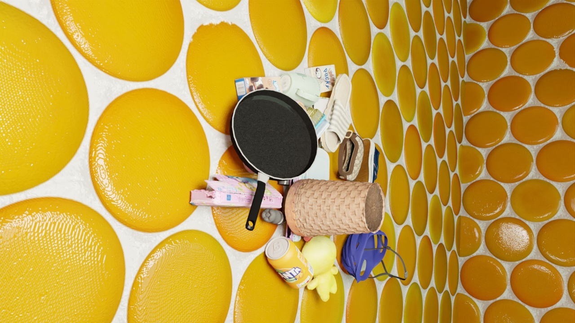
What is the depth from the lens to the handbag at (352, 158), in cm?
135.9
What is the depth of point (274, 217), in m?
1.042
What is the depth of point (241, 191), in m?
0.887
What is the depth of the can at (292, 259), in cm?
107.0
